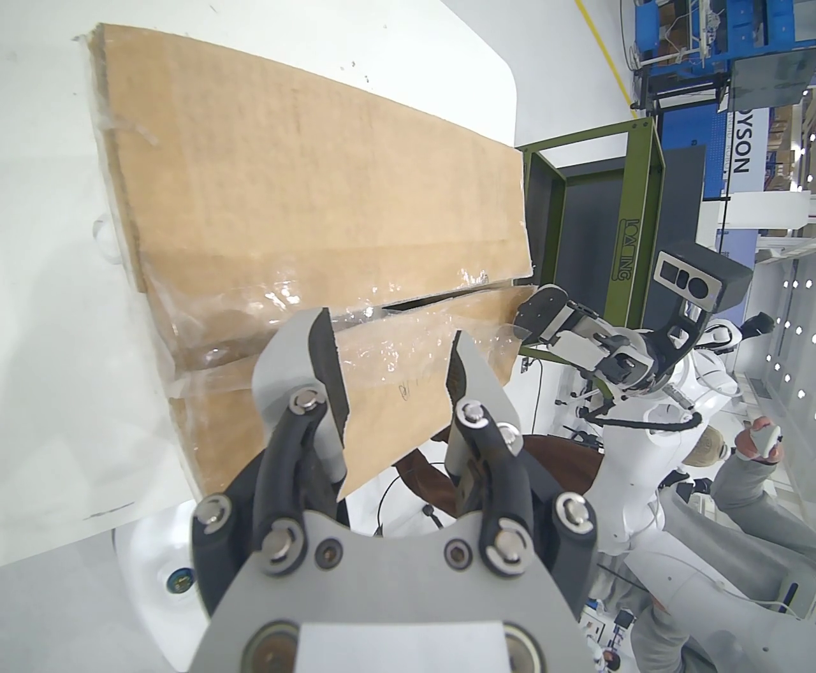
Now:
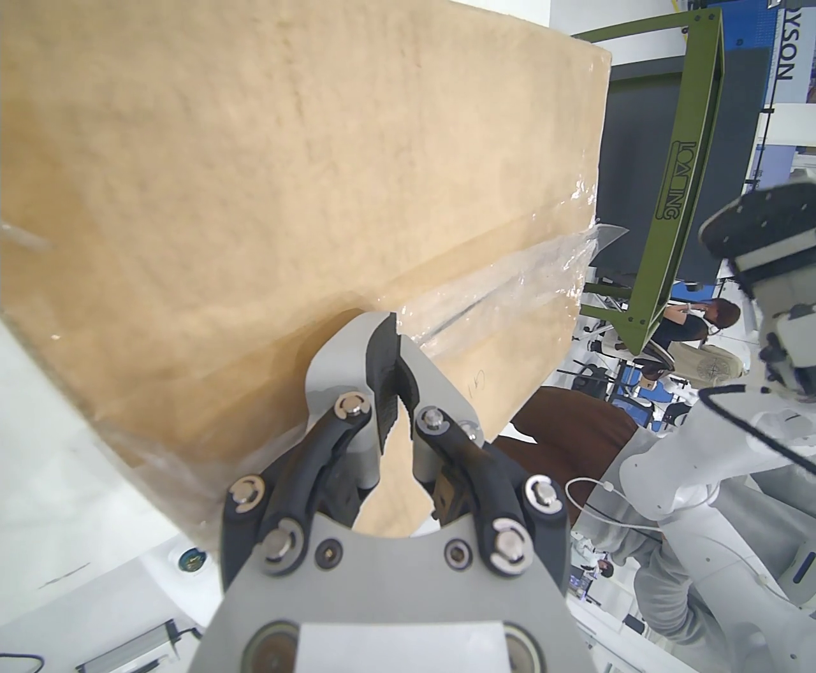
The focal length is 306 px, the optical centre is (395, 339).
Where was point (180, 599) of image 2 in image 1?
[161, 635]
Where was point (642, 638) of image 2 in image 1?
out of view
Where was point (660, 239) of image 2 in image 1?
[616, 296]
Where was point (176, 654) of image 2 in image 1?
out of view
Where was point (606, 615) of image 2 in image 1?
out of view
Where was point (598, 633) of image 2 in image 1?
out of view
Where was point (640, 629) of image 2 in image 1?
out of view
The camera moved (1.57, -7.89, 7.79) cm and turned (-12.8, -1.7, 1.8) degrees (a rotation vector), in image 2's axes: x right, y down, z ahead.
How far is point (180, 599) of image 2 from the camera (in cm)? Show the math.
Match in image 1: (161, 635)
Lens distortion: too large to triangulate
Depth by eye ≈ 55.7 cm
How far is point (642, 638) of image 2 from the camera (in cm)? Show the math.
Match in image 1: out of view, so can't triangulate
Depth by eye ≈ 366.0 cm
